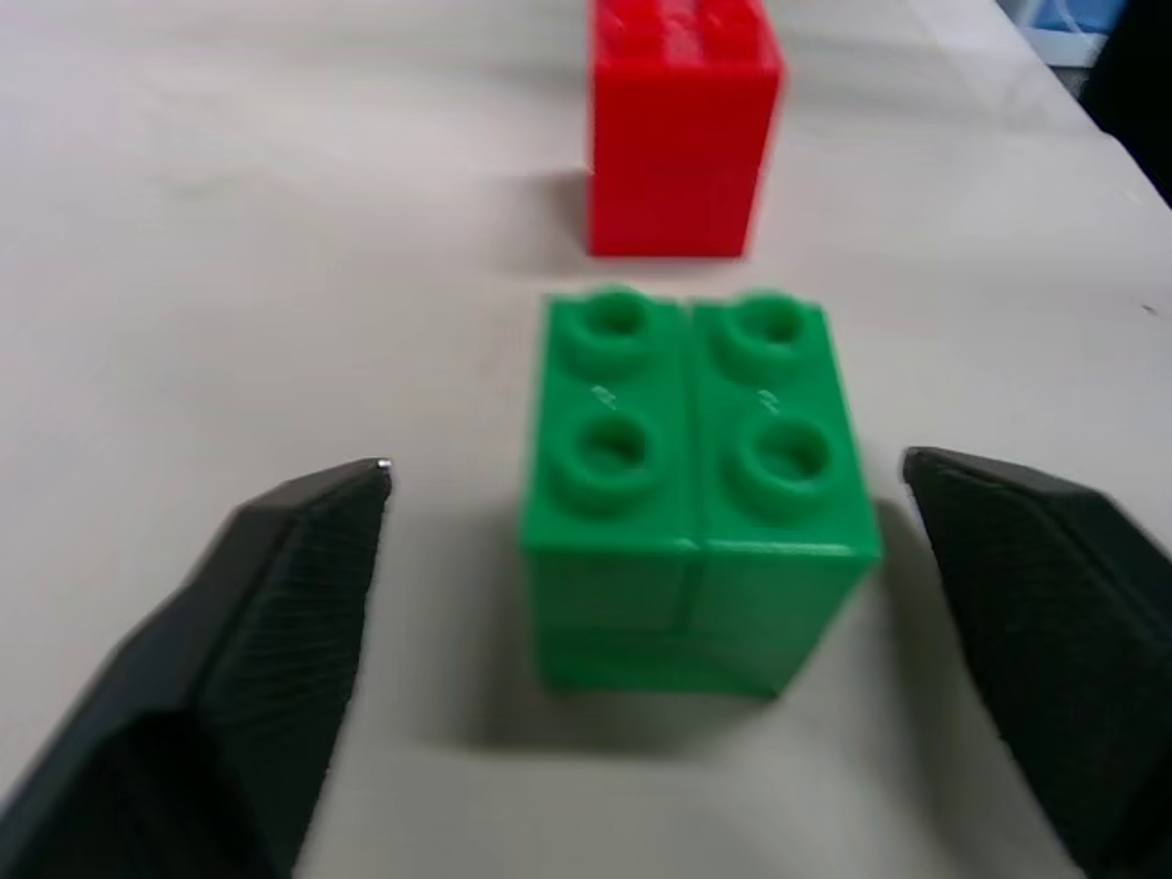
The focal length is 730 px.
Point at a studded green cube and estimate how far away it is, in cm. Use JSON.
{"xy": [698, 530], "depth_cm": 6.6}
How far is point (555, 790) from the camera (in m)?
0.081
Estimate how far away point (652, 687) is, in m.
0.087
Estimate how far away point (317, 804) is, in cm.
7.0
